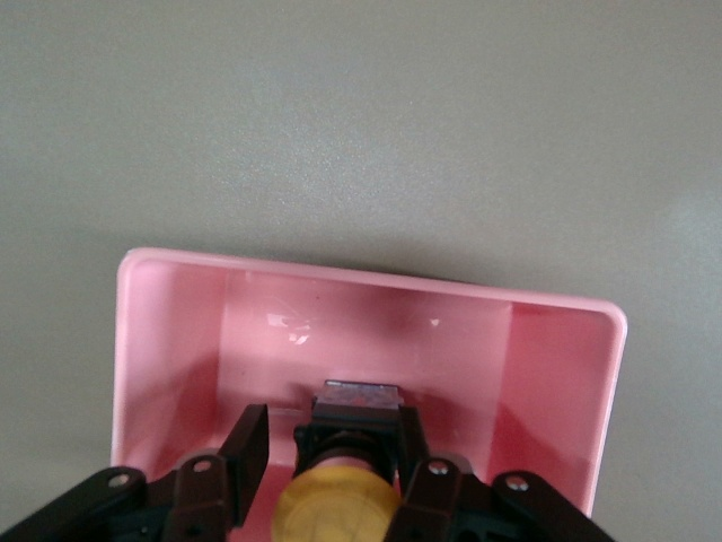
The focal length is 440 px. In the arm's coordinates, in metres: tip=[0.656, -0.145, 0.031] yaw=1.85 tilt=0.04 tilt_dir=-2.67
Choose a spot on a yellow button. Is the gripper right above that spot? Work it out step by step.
Yellow button: at (329, 503)
Going straight down, the gripper lands at: (335, 431)
Gap right in the image ~ 0.002 m
Gap up in the image ~ 0.000 m
Image right, in the arm's axes = (cos(yaw), sin(yaw)) = (cos(1.85), sin(1.85)) = (-0.276, 0.961)
Image up, in the arm's axes = (-sin(yaw), cos(yaw)) = (-0.961, -0.276)
Move = gap right * image right + gap up * image up = 0.002 * (-0.276, 0.961) + 0.000 * (-0.961, -0.276) = (-0.001, 0.002) m
New position = tip + move = (0.656, -0.145) + (-0.001, 0.002) = (0.655, -0.143) m
Length of the move = sqrt((-0.001)**2 + 0.002**2) = 0.002 m
Lined up (within 0.02 m)? 0.002 < 0.02, so yes
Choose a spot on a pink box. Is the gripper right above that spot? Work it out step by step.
Pink box: at (508, 372)
Going straight down, the gripper lands at: (335, 431)
Gap right in the image ~ 0.074 m
Gap up in the image ~ 0.013 m
Image right, in the arm's axes = (cos(yaw), sin(yaw)) = (cos(1.85), sin(1.85)) = (-0.276, 0.961)
Image up, in the arm's axes = (-sin(yaw), cos(yaw)) = (-0.961, -0.276)
Move = gap right * image right + gap up * image up = 0.074 * (-0.276, 0.961) + 0.013 * (-0.961, -0.276) = (-0.033, 0.068) m
New position = tip + move = (0.656, -0.145) + (-0.033, 0.068) = (0.623, -0.077) m
Length of the move = sqrt((-0.033)**2 + 0.068**2) = 0.076 m
Lined up (within 0.02 m)? 0.076 >= 0.02, so no
